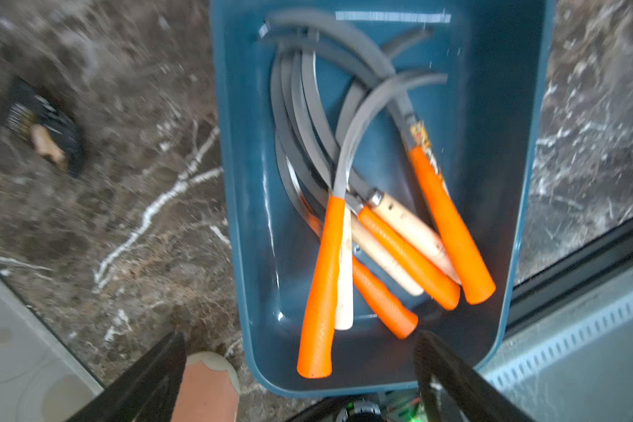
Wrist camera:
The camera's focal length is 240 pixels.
- the orange-handled sickle at column 479, row 286 left-right offset from the gripper axis (cm; count right as positive): 15.9
- the orange-handled sickle at column 479, row 286 forward distance from tips along the gripper's pointing direction (cm): 9.9
